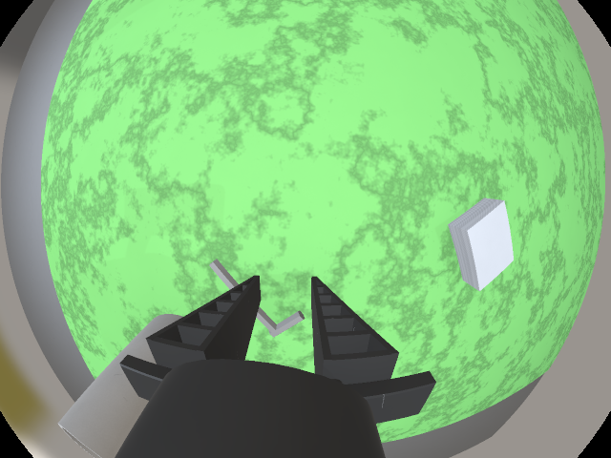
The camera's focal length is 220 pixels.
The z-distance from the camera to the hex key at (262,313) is 12.7 cm.
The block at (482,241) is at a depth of 10.5 cm.
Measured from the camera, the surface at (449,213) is 12.2 cm away.
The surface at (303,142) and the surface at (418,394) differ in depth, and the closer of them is the surface at (418,394).
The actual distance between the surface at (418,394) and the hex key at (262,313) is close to 10.2 cm.
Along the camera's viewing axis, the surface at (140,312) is 13.3 cm out.
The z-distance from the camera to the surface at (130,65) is 9.7 cm.
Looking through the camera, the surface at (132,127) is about 10.7 cm away.
